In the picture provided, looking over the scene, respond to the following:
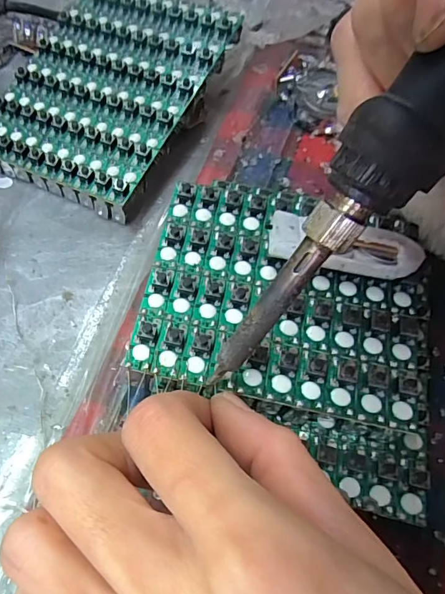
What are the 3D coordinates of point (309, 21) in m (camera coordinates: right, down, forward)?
(0.037, -0.140, 0.291)

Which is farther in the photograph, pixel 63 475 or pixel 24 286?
pixel 24 286

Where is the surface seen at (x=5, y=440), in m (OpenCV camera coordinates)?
(-0.085, 0.056, 0.147)

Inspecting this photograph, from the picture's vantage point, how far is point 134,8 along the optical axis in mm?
269

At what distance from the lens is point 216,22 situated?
265 millimetres

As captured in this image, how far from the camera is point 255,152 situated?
25.7 centimetres

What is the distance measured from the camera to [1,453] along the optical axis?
0.14 meters

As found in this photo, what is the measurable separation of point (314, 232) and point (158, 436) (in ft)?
0.21

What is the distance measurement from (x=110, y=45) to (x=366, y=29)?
17.3 centimetres

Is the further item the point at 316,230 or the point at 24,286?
the point at 24,286

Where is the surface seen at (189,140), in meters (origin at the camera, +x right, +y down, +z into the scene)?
(-0.024, -0.079, 0.261)

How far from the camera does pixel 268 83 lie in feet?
0.96

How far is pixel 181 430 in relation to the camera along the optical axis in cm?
9.2

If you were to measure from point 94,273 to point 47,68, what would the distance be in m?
0.12

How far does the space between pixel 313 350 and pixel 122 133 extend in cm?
14.5

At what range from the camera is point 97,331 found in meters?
0.18

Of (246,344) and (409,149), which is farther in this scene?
(246,344)

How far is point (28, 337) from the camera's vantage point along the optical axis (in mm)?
175

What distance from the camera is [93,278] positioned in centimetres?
19.9

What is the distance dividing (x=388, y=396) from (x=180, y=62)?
19.6 centimetres

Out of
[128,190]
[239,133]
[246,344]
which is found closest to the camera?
[246,344]

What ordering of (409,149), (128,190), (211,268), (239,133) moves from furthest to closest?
(239,133)
(128,190)
(211,268)
(409,149)
